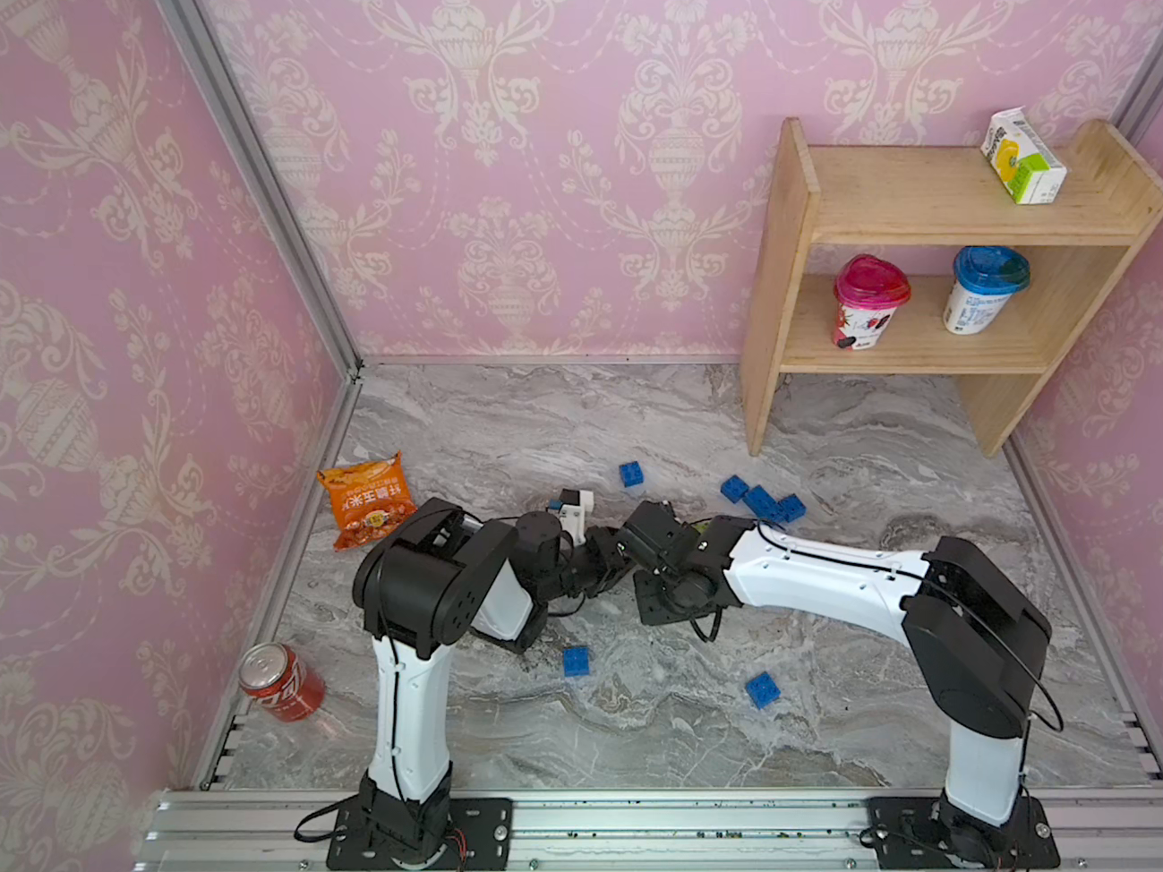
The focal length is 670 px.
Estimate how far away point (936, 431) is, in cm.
113.3
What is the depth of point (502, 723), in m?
0.836
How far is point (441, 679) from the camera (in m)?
0.615
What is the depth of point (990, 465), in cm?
108.5
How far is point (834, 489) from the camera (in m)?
1.052
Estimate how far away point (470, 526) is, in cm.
64.9
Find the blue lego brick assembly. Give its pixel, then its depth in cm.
(790, 508), 100.8 cm
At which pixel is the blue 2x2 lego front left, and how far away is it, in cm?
(578, 662), 86.2 cm
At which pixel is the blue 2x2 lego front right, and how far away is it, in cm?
(762, 690), 83.8 cm
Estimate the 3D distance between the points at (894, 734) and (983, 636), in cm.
38.6
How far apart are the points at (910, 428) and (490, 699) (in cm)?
79.0
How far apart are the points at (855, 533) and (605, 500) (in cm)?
38.3
